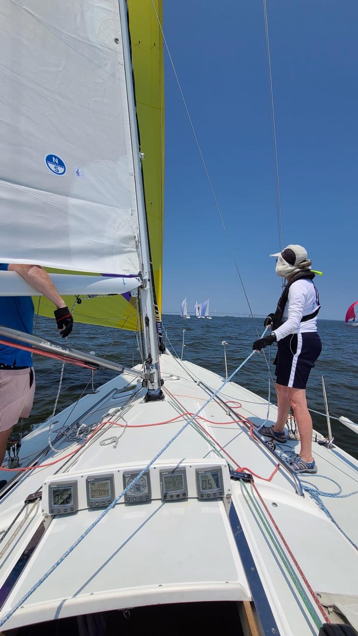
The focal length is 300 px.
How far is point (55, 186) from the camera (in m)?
1.791
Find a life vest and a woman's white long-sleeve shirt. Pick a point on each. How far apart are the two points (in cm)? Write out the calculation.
Life vest: pixel (286, 295), depth: about 225.8 cm
Woman's white long-sleeve shirt: pixel (298, 309), depth: about 208.6 cm
Difference across the image: about 11.2 cm
Depth difference = 225.8 - 208.6 = 17.2 cm
Total distance = sqrt(difference across the image^2 + depth difference^2) = sqrt(11.2^2 + 17.2^2) = 20.5 cm
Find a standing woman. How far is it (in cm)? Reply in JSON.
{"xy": [294, 350], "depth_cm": 216.3}
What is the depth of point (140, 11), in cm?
292.0
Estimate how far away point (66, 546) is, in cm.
130.0
